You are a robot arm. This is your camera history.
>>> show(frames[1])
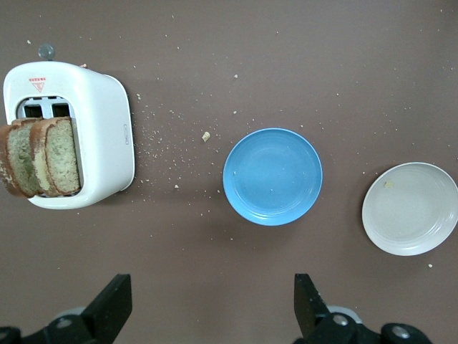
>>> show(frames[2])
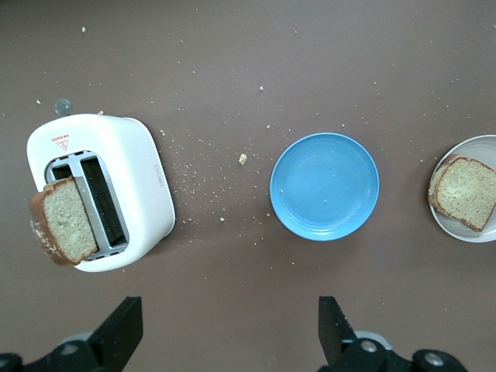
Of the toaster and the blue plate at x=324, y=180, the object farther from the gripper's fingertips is the blue plate.
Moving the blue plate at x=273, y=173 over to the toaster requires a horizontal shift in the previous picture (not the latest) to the left.
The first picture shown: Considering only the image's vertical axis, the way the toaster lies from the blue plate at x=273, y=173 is up.
